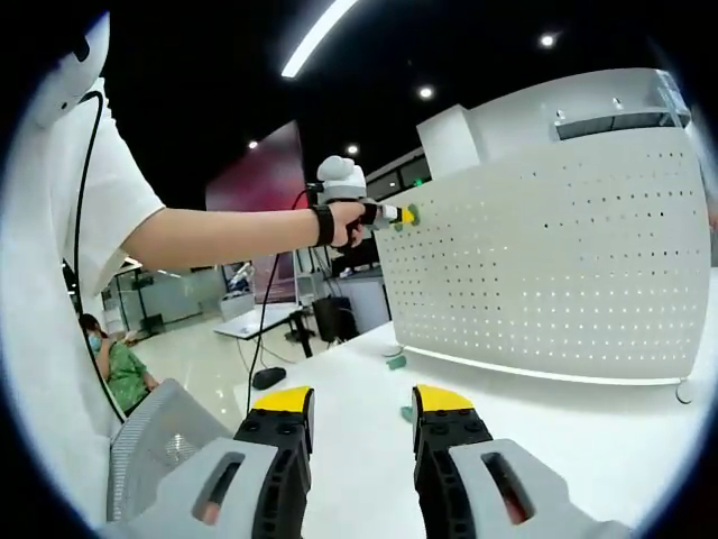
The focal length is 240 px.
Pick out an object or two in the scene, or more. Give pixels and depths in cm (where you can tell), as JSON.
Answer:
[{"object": "plate", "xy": [561, 258], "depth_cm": 25.4}, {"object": "grey tray", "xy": [157, 449]}, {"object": "white table", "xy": [583, 427]}]

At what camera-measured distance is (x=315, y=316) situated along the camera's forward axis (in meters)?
3.00

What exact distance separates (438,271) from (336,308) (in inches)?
95.35

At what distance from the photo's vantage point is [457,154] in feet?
7.71

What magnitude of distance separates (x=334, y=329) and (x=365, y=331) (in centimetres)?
37.1

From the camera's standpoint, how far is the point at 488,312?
0.38 m

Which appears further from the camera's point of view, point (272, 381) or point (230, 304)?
point (230, 304)

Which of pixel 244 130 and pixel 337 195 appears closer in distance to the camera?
pixel 337 195

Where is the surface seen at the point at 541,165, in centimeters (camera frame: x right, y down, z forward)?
(25.6, -16.1, 24.1)

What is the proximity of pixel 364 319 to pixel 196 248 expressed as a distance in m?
2.53

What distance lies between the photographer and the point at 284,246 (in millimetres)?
287

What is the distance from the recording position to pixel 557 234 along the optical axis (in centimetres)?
25.2

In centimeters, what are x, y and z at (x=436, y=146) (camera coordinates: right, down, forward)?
(92.0, -162.8, 252.7)

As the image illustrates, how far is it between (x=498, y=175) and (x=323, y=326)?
280.4 centimetres

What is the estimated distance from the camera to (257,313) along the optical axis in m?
0.93

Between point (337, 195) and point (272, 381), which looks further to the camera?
point (272, 381)

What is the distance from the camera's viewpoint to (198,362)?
110.54 inches

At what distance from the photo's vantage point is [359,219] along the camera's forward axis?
0.38m
